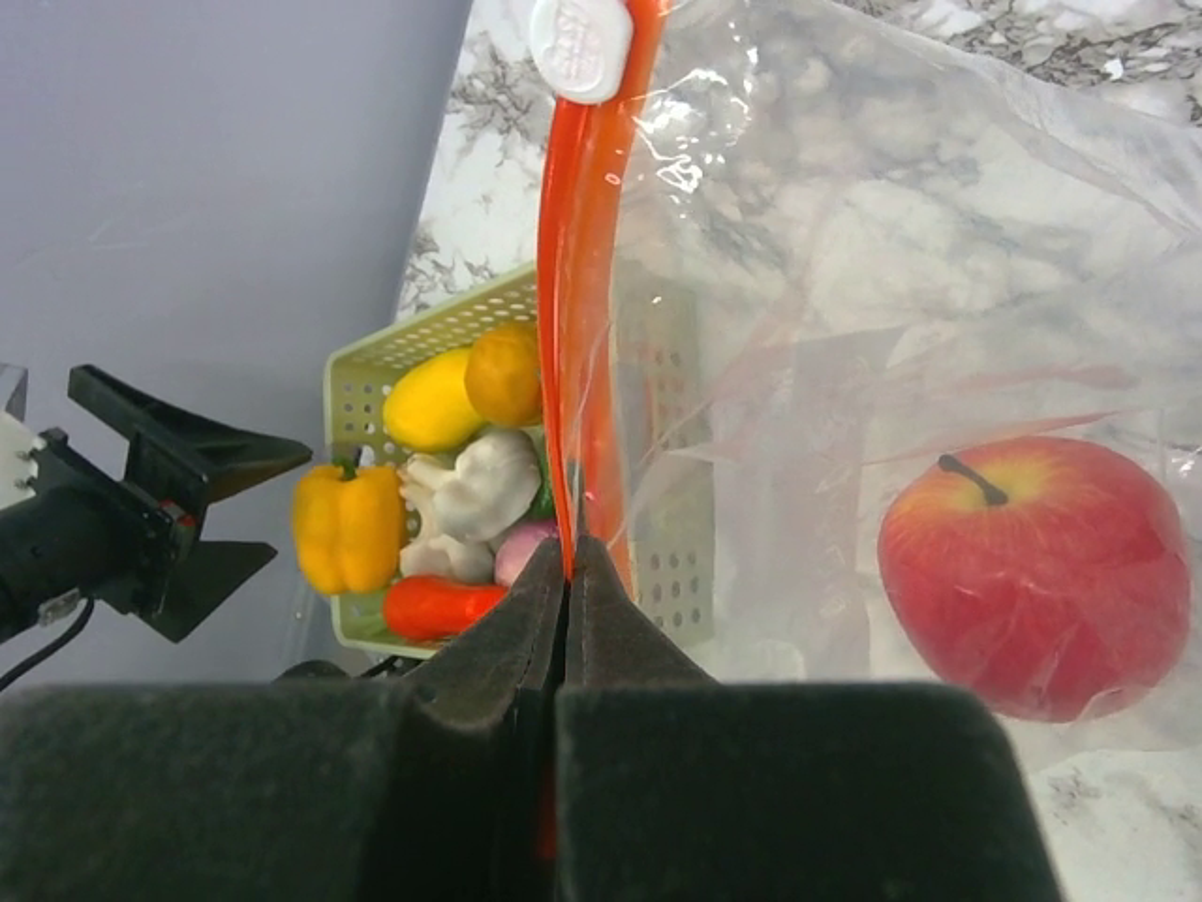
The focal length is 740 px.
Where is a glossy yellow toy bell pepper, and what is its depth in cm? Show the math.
Pixel: (348, 512)
Edges: (343, 465), (354, 590)
Apparent size = √((354 - 343)² + (590 - 465)²) = 125 px
Physical size ≈ 8.4 cm
Depth = focal length · physical size / apparent size = 740 · 8.4 / 125 = 49.7 cm
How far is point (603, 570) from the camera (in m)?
0.120
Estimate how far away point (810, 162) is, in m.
0.368
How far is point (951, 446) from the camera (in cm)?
31.9
